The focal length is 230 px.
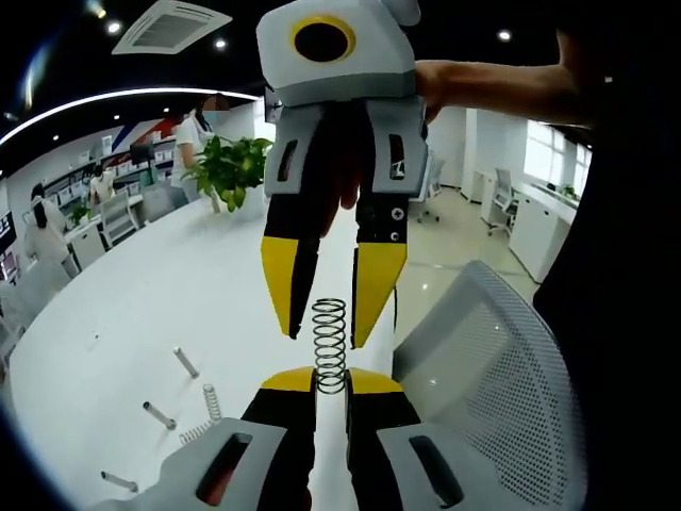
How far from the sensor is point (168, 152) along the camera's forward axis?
378.6cm

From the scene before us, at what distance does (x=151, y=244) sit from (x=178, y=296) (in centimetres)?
47.9

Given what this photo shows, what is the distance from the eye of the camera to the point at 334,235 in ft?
2.099

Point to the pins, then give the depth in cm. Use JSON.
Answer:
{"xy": [186, 362], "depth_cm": 23.7}

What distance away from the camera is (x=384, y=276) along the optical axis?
0.293ft

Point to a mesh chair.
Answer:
(490,362)

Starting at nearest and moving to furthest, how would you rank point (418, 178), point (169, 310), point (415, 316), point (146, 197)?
point (418, 178) → point (169, 310) → point (415, 316) → point (146, 197)

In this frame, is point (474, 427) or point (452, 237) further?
point (452, 237)

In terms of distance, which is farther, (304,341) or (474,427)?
(304,341)

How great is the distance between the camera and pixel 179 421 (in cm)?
18.5

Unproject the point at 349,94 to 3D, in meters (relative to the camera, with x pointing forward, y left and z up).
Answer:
(0.095, -0.008, 0.092)

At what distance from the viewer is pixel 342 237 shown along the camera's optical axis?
62.8 cm

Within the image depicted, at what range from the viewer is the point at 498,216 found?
8.202ft

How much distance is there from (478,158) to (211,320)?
4.796 meters

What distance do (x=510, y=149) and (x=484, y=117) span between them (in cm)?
81.8

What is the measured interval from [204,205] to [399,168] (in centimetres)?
125.3

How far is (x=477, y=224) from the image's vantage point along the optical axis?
9.460 ft

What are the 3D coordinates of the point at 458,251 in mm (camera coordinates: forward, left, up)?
(2178, -1341, 150)

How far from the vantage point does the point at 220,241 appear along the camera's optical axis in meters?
0.641
